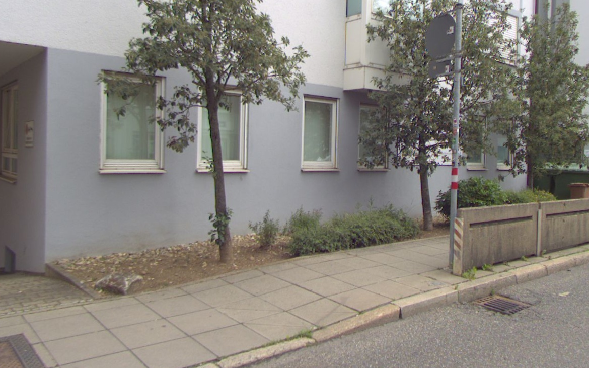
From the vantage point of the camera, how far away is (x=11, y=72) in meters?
8.49

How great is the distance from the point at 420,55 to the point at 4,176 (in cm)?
749

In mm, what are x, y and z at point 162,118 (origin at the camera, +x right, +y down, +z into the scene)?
(-1735, -836, 6625)

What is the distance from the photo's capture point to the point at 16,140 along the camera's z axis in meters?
8.32

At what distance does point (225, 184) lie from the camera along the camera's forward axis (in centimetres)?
680

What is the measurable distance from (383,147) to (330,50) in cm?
244

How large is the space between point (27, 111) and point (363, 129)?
634cm

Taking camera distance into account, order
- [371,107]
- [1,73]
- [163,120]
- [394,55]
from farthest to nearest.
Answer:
[371,107] > [1,73] > [394,55] > [163,120]

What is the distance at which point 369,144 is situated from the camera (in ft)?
29.8

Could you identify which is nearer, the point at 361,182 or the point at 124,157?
the point at 124,157

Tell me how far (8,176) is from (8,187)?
18 cm

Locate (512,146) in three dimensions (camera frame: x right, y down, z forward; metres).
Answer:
(5.55, -0.91, 12.50)

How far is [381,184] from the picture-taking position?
10.6 metres

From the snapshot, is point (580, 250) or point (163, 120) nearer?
point (163, 120)

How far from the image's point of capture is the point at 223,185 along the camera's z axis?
674 centimetres

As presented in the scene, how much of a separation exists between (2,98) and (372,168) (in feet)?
24.2

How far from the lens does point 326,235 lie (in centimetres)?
716

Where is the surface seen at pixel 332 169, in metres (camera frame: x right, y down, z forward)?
(0.74, -0.27, 9.74)

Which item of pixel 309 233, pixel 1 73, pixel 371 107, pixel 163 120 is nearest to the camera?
pixel 163 120

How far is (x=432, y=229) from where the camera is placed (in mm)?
9578

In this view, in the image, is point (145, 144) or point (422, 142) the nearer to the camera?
point (145, 144)

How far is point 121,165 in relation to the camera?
726 centimetres

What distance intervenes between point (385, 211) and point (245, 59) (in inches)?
165
